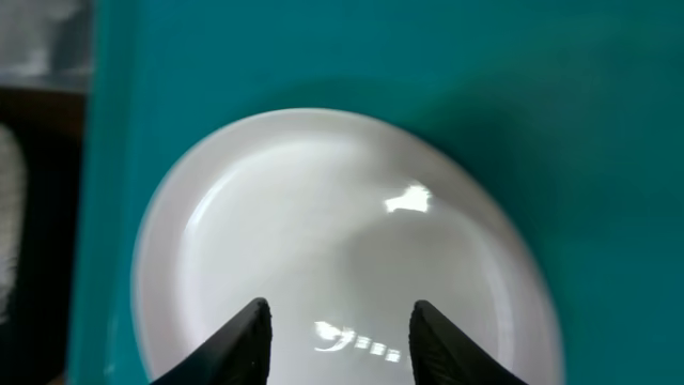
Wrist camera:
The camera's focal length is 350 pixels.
(1) distance from camera to the surface at <160, 286>? Reply in plain English.
Solution: Looking through the camera, the surface at <160, 286> is about 18.4 centimetres away.
(2) please estimate depth for the surface at <580, 244>
Reply in plain English.
Solution: The depth at the surface at <580, 244> is 12.6 centimetres.
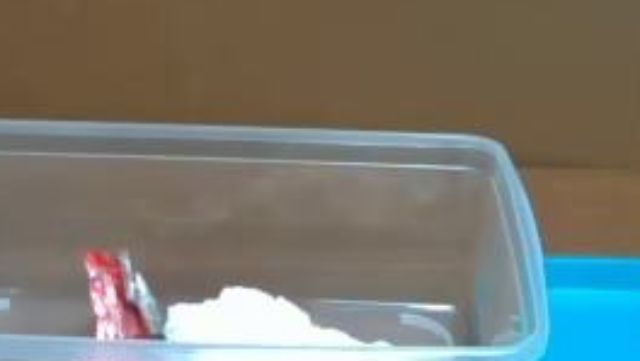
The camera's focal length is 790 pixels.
(3) distance from camera to the surface at <638, 124>? Reply in plain English.
Solution: Looking through the camera, the surface at <638, 124> is about 59.0 centimetres away.
(4) please estimate depth for the surface at <619, 83>
Reply in plain English.
Solution: The depth at the surface at <619, 83> is 57.8 centimetres.
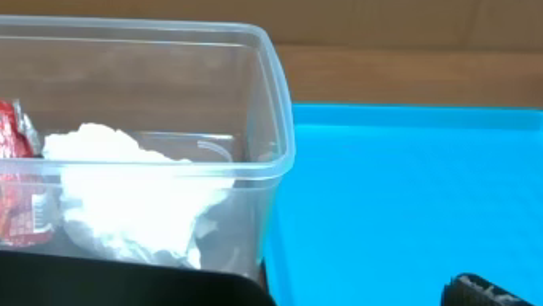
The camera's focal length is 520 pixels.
(5) distance from camera to the surface at <435, 168>? Reply in plain English.
Solution: Looking through the camera, the surface at <435, 168> is about 43.5 centimetres away.
(6) please estimate depth for the surface at <153, 168>
Reply in plain English.
Solution: The depth at the surface at <153, 168> is 23.9 centimetres.
